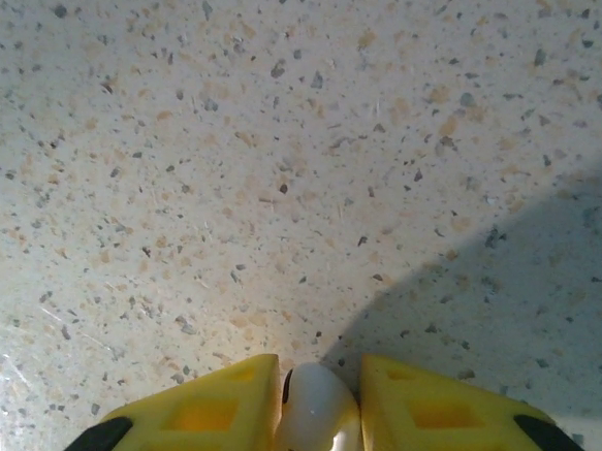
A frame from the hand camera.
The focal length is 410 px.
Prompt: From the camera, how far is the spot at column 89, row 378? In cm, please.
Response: 11.4 cm.

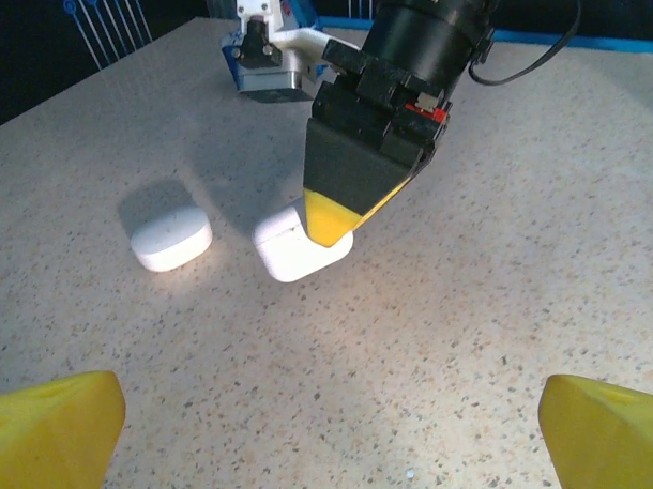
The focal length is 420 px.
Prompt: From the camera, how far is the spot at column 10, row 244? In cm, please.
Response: 34.8 cm.

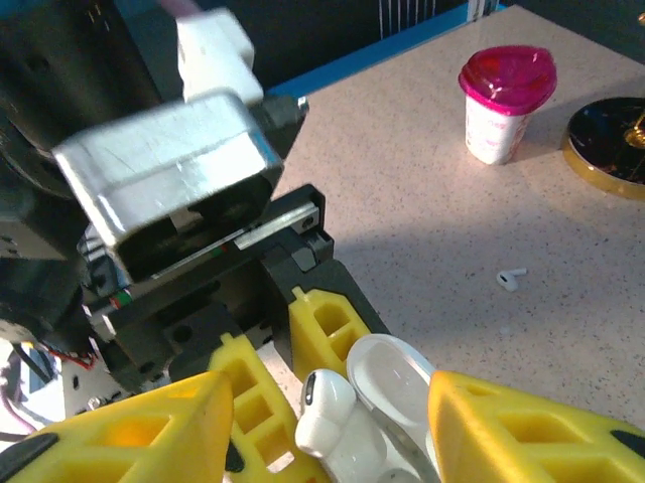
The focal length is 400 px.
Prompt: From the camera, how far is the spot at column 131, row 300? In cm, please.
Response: 12.6 cm.

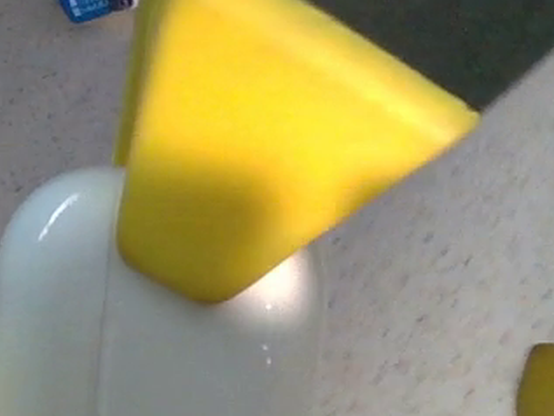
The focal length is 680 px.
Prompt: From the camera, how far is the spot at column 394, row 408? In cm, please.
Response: 29.2 cm.

